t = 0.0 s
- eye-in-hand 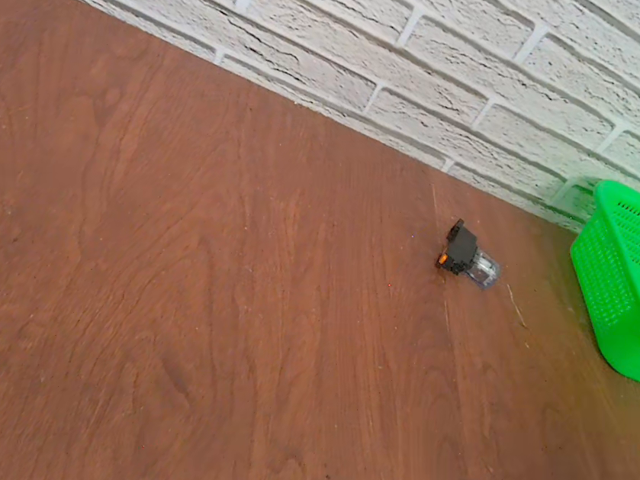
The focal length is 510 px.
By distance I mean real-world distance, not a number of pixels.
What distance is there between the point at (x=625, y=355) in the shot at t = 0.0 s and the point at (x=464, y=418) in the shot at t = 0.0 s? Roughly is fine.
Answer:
250 mm.
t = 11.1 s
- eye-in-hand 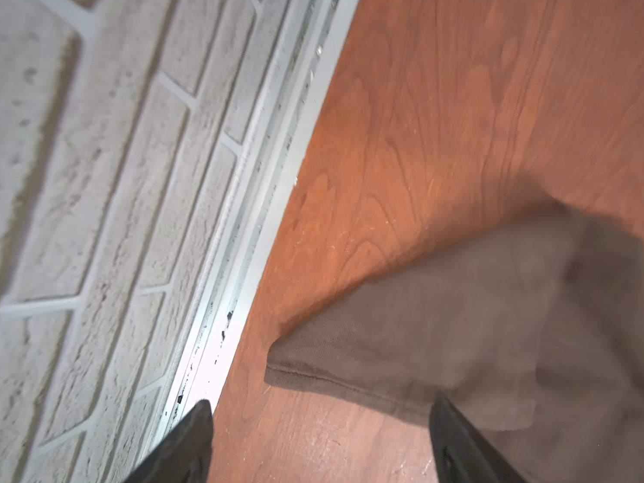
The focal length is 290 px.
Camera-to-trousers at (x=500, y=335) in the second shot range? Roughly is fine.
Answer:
244 mm.
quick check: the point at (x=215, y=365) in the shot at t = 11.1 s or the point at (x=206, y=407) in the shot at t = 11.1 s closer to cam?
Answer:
The point at (x=206, y=407) in the shot at t = 11.1 s.
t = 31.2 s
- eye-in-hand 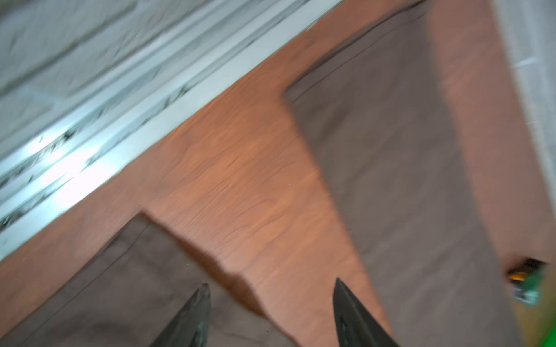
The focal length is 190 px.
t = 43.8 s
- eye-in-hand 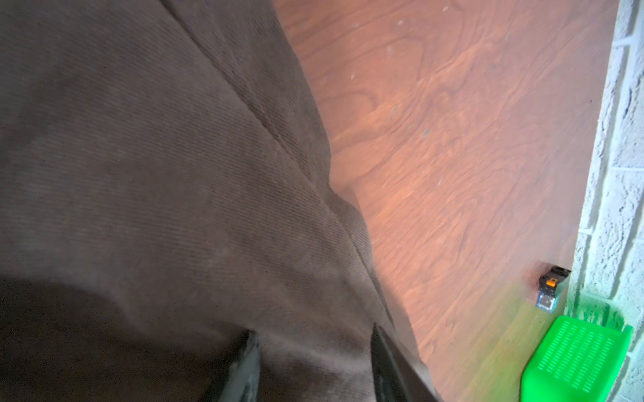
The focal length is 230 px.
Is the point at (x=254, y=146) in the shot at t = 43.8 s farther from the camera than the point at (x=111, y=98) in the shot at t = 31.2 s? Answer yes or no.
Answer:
No.
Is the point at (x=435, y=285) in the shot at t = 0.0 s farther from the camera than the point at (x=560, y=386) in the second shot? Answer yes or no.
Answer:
Yes.
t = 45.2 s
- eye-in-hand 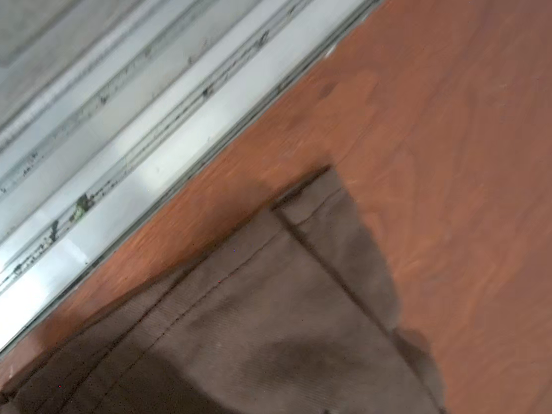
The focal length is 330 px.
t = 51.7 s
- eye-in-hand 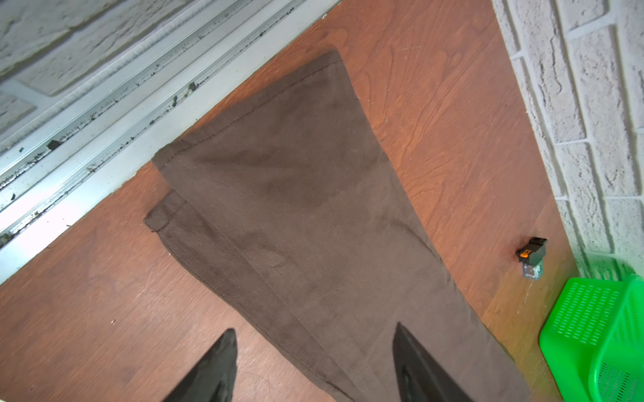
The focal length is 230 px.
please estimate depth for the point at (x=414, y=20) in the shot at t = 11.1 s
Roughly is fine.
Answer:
279 mm.
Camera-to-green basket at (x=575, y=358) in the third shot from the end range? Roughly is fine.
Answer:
445 mm.
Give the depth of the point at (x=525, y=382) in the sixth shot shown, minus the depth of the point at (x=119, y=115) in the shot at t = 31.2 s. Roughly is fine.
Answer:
305 mm.
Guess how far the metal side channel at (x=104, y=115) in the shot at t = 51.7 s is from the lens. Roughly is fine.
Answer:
210 mm.
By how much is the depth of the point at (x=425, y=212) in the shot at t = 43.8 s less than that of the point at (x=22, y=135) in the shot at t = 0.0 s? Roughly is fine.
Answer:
265 mm.
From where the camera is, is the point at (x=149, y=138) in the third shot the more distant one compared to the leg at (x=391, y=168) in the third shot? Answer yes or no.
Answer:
No.
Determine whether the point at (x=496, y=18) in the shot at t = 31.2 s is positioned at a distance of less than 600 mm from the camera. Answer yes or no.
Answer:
Yes.
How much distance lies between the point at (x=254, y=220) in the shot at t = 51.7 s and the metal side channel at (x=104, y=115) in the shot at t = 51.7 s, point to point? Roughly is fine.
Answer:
164 mm.
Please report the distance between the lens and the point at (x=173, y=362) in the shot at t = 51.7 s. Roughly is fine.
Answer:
214 mm.
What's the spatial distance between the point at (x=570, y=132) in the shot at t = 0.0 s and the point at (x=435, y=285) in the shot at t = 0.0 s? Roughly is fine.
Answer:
295 mm.
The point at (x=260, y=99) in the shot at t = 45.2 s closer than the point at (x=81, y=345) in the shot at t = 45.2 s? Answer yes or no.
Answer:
No.
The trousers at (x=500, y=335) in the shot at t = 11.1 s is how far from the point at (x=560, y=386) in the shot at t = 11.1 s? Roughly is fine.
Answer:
57 mm.
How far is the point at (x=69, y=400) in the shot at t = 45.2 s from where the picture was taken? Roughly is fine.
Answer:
140 mm.
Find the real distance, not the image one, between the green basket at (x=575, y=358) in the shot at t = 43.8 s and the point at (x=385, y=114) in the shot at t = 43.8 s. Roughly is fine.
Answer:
653 mm.
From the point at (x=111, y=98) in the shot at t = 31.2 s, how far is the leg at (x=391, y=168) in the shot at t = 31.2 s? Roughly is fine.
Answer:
346 mm.
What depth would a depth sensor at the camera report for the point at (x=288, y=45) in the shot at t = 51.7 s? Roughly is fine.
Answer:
236 mm.
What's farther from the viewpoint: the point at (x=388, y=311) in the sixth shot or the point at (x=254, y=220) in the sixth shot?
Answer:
The point at (x=388, y=311) in the sixth shot.
